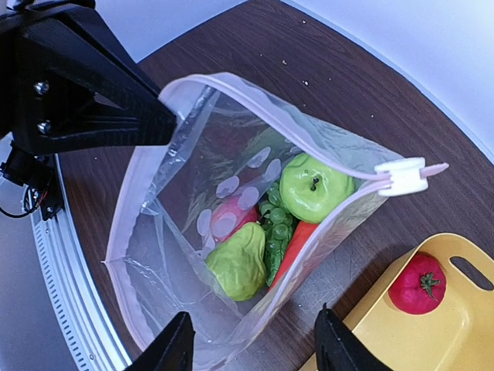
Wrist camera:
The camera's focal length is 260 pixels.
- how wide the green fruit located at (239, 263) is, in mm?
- 62 mm
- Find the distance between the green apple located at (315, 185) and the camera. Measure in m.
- 0.244 m
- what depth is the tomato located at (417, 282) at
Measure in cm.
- 25.0 cm
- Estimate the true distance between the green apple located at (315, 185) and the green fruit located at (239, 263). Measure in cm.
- 11.0 cm
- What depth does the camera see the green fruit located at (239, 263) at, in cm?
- 26.4 cm
